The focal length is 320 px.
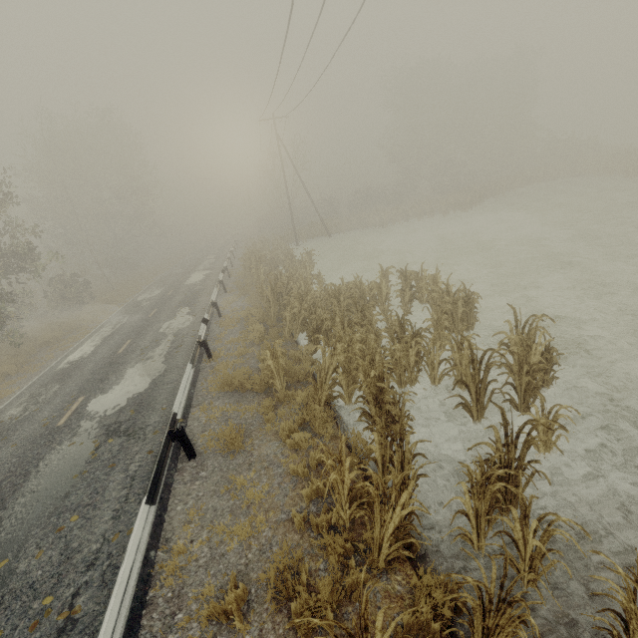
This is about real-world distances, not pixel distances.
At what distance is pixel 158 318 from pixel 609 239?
23.5 meters

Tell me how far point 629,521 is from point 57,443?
12.0 metres

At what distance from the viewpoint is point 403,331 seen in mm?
9469

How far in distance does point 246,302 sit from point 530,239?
16.6 meters

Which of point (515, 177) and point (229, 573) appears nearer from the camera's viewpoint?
point (229, 573)

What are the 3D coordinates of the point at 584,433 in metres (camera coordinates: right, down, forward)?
(5.01, 2.15, 6.02)

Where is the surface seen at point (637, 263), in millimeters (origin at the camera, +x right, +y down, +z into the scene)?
(12332, -2142, 12352)

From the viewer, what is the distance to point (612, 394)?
22.2 ft

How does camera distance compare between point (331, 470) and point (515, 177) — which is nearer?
point (331, 470)

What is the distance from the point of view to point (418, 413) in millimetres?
7465

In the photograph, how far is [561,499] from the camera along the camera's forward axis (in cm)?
498

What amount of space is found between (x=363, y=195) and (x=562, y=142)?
25.8 metres

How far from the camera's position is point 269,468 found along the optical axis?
643 cm

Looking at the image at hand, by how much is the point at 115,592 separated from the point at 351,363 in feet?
19.5

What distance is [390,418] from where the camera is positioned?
6.84 meters

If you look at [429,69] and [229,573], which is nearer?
[229,573]

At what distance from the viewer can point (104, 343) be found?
15.9 metres

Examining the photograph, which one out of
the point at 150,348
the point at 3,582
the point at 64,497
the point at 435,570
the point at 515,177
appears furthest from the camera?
the point at 515,177

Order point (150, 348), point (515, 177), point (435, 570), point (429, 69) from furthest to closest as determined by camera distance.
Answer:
1. point (429, 69)
2. point (515, 177)
3. point (150, 348)
4. point (435, 570)

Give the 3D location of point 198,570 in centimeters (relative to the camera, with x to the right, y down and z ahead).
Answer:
(-183, 384, 487)

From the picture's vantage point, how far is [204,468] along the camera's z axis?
6.82 meters

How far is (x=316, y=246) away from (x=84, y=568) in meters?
30.0

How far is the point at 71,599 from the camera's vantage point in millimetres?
4680
